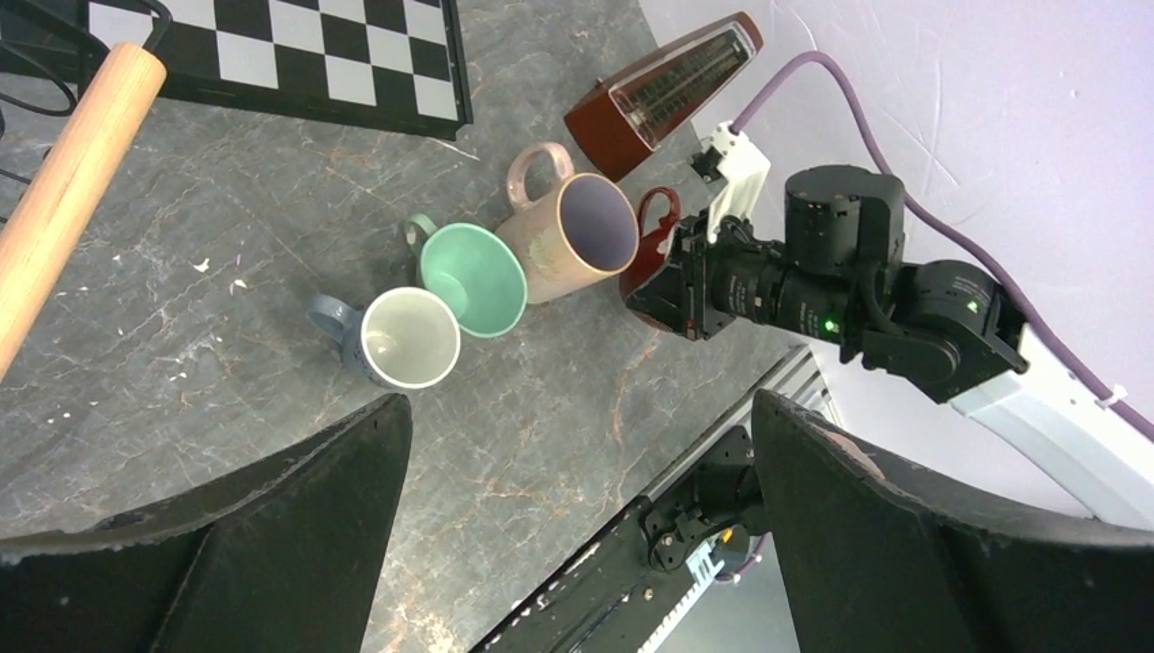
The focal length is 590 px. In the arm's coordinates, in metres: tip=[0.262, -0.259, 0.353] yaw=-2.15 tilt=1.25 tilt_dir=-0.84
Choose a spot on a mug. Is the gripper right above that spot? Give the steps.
Mug: at (398, 336)
Where the gripper would land: (289, 462)
Error right in the picture ≈ 0.053 m
Error up in the picture ≈ 0.090 m
Picture right, in the arm's axes = (cos(yaw), sin(yaw)) = (cos(-2.15), sin(-2.15)) = (-0.547, -0.837)
Picture up, in the arm's axes = (-sin(yaw), cos(yaw)) = (0.837, -0.547)
Move = error right × picture right + error up × picture up = 0.053 × (-0.547, -0.837) + 0.090 × (0.837, -0.547) = (0.046, -0.094) m
New position = tip + move = (0.262, -0.259) + (0.046, -0.094) = (0.308, -0.353) m
Length of the move = √(0.046² + (-0.094)²) = 0.105 m
Lined up (within 0.02 m)? 0.105 ≥ 0.02, so no
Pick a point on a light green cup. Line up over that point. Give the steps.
Light green cup: at (470, 265)
Where the gripper would land: (289, 462)
Error right in the picture ≈ 0.117 m
Error up in the picture ≈ 0.168 m
Picture right, in the arm's axes = (cos(yaw), sin(yaw)) = (cos(-2.15), sin(-2.15)) = (-0.547, -0.837)
Picture up, in the arm's axes = (-sin(yaw), cos(yaw)) = (0.837, -0.547)
Move = error right × picture right + error up × picture up = 0.117 × (-0.547, -0.837) + 0.168 × (0.837, -0.547) = (0.077, -0.190) m
New position = tip + move = (0.262, -0.259) + (0.077, -0.190) = (0.339, -0.449) m
Length of the move = √(0.077² + (-0.190)²) = 0.205 m
Lined up already (within 0.02 m)? 0.205 ≥ 0.02, so no
